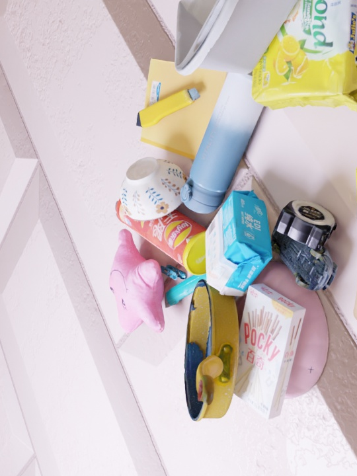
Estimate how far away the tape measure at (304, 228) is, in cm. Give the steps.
Edge pixels: (280, 212), (334, 230)
Real size across the view ≈ 7.1 cm
Size in the image = √((334 − 280)² + (230 − 212)²) = 57 px
Focal length ≈ 610 px
Depth = focal length × real size / size in the image = 610 × 7.1 / 57 = 76.0 cm
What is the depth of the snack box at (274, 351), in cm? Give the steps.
Edge pixels: (278, 293), (252, 407)
Real size across the view ≈ 15.4 cm
Size in the image = √((278 − 252)² + (407 − 293)²) = 117 px
Depth = focal length × real size / size in the image = 610 × 15.4 / 117 = 80.3 cm
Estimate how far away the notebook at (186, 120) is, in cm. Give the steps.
Edge pixels: (204, 69), (185, 157)
Real size across the view ≈ 14.5 cm
Size in the image = √((204 − 185)² + (157 − 69)²) = 90 px
Depth = focal length × real size / size in the image = 610 × 14.5 / 90 = 98.3 cm
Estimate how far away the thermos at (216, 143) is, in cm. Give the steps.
Edge pixels: (251, 77), (196, 213)
Real size across the view ≈ 20.9 cm
Size in the image = √((251 − 196)² + (213 − 77)²) = 147 px
Depth = focal length × real size / size in the image = 610 × 20.9 / 147 = 86.7 cm
